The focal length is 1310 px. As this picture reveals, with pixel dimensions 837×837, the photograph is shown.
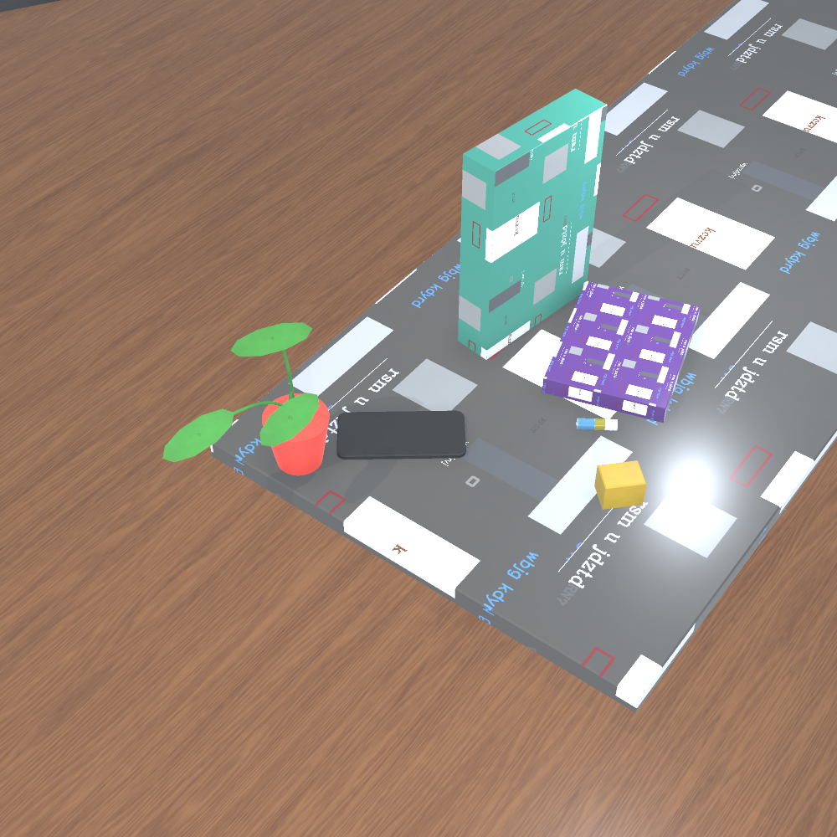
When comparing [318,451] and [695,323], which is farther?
[695,323]

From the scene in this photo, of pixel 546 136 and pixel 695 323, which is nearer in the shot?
pixel 546 136

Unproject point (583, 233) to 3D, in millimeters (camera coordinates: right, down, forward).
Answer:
(220, -246, 1740)

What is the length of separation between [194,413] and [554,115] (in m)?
1.332

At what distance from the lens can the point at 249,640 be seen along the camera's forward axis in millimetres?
2320

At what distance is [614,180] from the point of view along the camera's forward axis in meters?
2.012

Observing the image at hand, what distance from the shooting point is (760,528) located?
1.529 meters

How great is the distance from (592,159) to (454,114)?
190.5 cm

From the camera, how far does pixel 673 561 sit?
149.6 centimetres

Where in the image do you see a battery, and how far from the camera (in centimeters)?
(597,424), 163.1 centimeters

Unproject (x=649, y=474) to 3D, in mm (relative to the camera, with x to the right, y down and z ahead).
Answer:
(281, 68, 1589)

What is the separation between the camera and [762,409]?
1.665 meters

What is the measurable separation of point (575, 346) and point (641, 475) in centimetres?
24.4

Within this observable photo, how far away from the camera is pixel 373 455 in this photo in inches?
63.04

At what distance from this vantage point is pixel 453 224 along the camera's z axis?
315.9cm

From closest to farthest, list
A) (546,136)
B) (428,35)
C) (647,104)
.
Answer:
(546,136) < (647,104) < (428,35)

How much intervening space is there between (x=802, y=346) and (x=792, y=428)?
0.518 ft

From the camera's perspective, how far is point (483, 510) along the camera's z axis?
61.01 inches

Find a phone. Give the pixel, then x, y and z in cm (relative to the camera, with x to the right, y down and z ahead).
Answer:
[401,435], at (-2.1, 2.1, 162.3)
